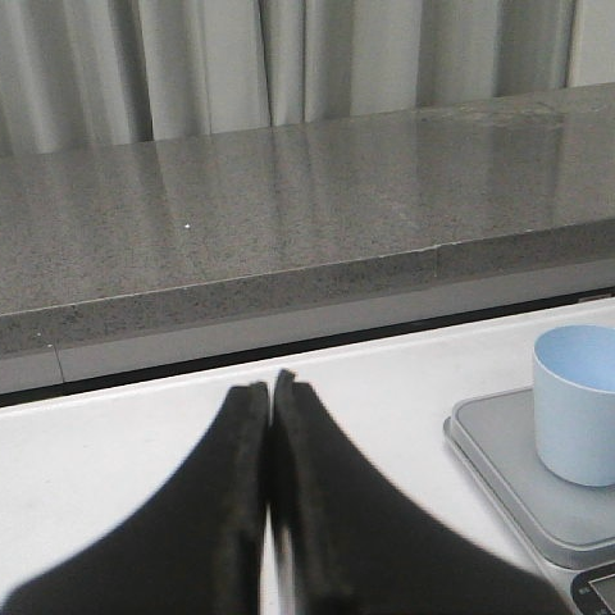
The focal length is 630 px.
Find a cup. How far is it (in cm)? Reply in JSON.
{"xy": [598, 377], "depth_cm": 42.1}
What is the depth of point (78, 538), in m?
0.45
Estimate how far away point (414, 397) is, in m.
0.56
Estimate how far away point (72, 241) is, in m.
0.71
